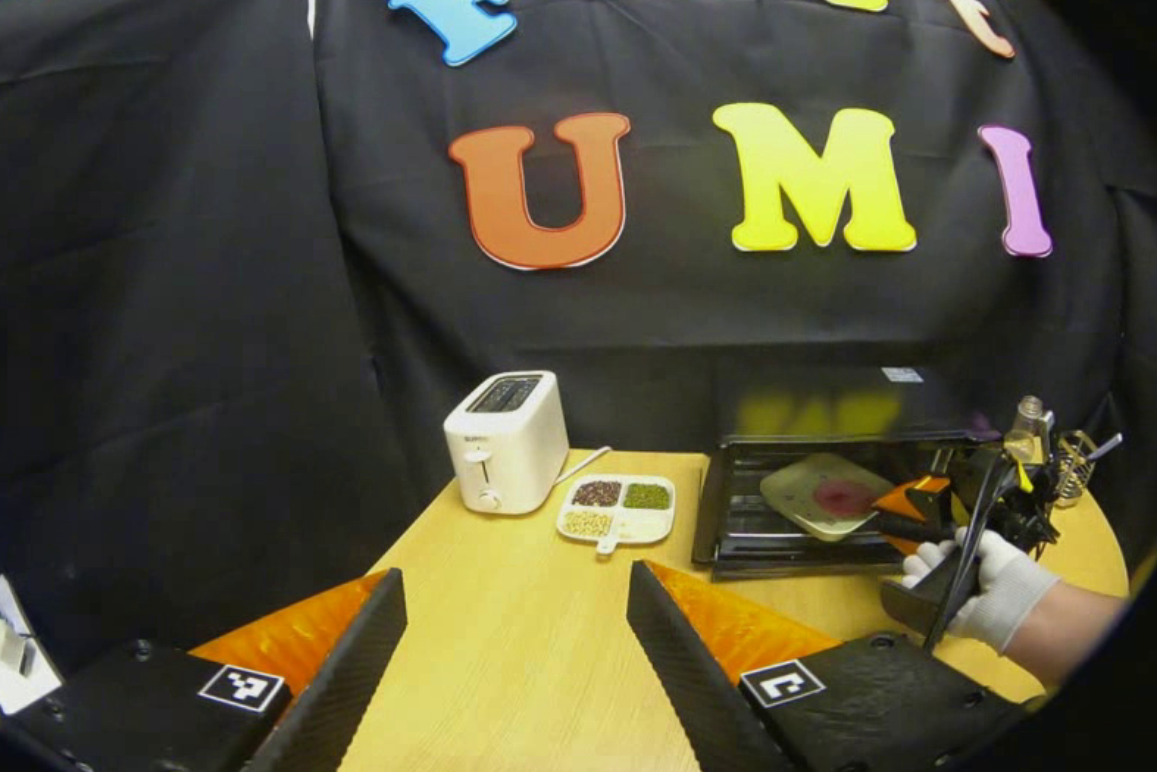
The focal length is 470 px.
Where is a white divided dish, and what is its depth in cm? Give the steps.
Location: (619, 509)
Edge pixels: (557, 513), (674, 513)
Size in the image = 674 - 557 = 117 px
True size ≈ 15.0 cm
Distance from the camera = focal length × true size / size in the image = 470 × 15.0 / 117 = 60.3 cm
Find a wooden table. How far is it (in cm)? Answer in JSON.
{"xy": [510, 675], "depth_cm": 36.0}
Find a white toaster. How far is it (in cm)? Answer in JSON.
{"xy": [506, 443], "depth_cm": 57.1}
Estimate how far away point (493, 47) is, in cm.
63.2
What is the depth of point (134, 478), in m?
0.525
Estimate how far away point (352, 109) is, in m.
0.674
